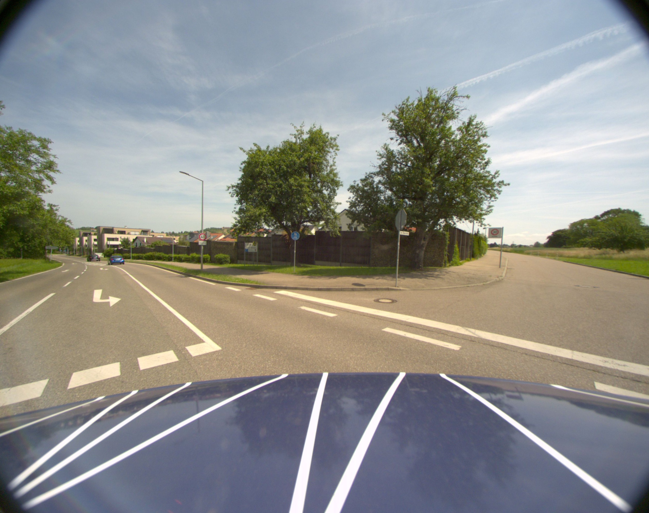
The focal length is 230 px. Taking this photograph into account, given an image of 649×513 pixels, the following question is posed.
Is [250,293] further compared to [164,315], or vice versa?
[250,293]

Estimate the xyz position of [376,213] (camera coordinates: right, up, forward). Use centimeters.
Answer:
(313, 282, 1396)

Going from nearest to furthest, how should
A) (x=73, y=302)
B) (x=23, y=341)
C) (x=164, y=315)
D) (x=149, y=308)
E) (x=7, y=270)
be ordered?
(x=23, y=341)
(x=164, y=315)
(x=149, y=308)
(x=73, y=302)
(x=7, y=270)

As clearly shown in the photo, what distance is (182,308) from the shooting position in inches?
290

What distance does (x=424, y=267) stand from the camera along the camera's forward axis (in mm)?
18015

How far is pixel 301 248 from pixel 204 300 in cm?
1624

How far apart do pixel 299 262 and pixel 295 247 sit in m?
1.45

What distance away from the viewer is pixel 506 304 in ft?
26.4

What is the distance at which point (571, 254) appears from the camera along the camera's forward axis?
45962 millimetres

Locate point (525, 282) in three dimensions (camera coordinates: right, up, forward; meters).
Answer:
(11.67, -1.35, 13.31)

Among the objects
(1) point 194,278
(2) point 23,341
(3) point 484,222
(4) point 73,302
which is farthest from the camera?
(1) point 194,278

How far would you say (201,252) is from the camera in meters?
37.0

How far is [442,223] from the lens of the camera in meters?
16.6

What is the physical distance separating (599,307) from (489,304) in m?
3.39

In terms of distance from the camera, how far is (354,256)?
842 inches

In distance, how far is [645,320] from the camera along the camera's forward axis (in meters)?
6.21

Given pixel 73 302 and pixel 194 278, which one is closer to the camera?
pixel 73 302

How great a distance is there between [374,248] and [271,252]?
12609 millimetres

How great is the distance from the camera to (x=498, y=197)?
1263 cm

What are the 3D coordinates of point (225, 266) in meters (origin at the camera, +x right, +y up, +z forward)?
(-11.38, -0.81, 25.86)

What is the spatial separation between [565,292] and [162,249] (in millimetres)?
65791

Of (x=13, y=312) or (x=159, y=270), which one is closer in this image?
(x=13, y=312)

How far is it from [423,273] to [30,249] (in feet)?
223
